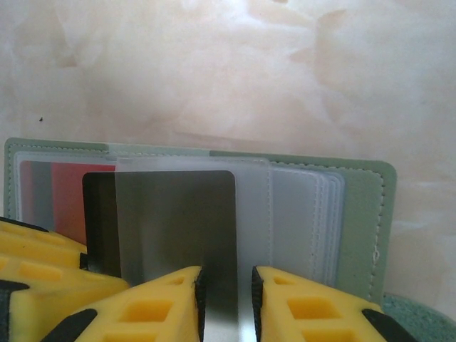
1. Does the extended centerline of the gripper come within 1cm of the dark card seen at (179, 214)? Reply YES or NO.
NO
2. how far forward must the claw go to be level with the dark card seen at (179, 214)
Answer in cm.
1.2
